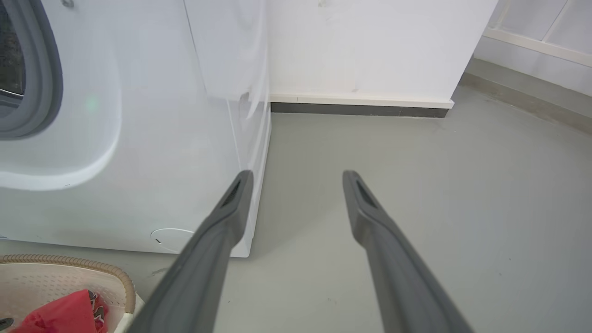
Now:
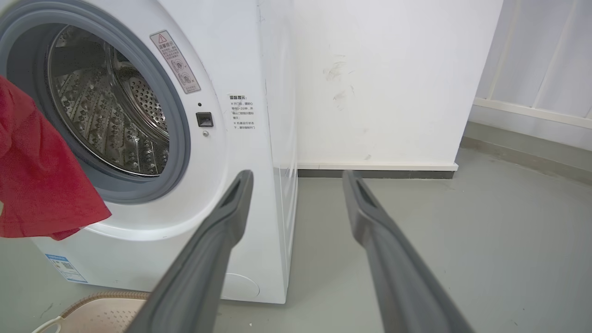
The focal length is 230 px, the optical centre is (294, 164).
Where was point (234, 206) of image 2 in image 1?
on the gripper
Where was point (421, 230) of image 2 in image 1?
[408, 174]
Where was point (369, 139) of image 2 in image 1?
[358, 65]
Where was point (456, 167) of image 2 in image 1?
[451, 104]
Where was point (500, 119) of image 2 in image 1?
[502, 54]
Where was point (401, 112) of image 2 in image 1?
[401, 30]
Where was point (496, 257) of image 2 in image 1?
[486, 205]
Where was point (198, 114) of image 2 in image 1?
out of view
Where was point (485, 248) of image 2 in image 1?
[475, 194]
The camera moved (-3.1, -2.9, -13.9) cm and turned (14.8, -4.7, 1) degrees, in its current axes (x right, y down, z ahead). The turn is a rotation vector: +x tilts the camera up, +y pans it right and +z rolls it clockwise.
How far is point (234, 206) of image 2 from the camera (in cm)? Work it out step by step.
Same point in image 1: it moves with the camera, so can't triangulate
Depth by eye ≈ 8.8 cm
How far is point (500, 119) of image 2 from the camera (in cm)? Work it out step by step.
Same point in image 1: (502, 54)
Lens distortion: too large to triangulate
Depth by eye ≈ 129.2 cm
